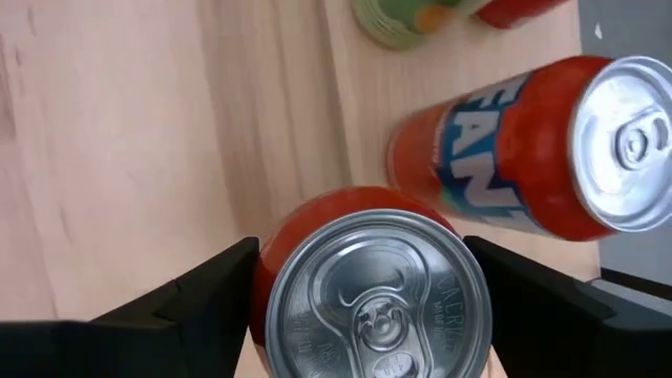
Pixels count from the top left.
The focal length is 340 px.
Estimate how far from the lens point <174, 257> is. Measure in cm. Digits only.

22.5

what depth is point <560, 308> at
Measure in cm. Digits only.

6.6

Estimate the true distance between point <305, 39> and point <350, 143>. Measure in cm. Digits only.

9.2

